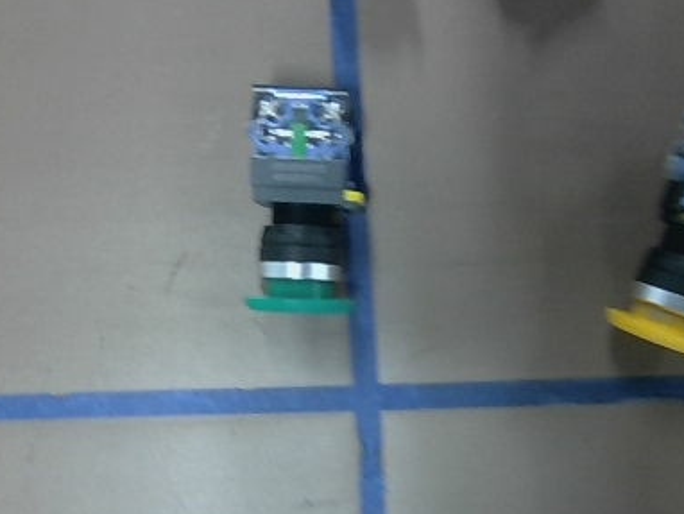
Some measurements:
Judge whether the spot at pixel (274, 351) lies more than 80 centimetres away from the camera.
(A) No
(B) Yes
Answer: A
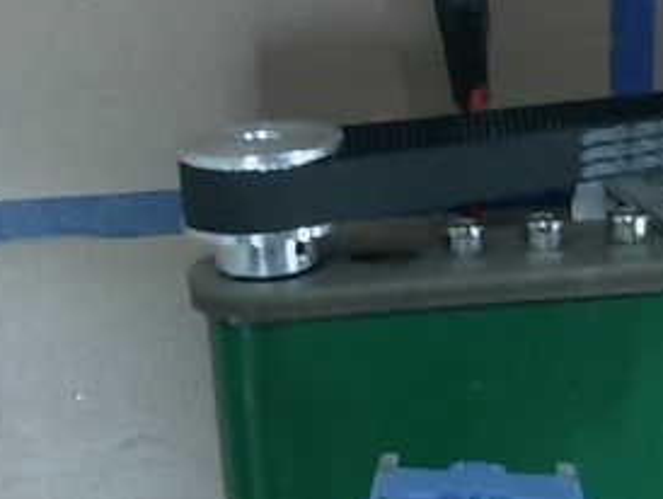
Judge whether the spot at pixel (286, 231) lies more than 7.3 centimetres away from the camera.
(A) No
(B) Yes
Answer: B
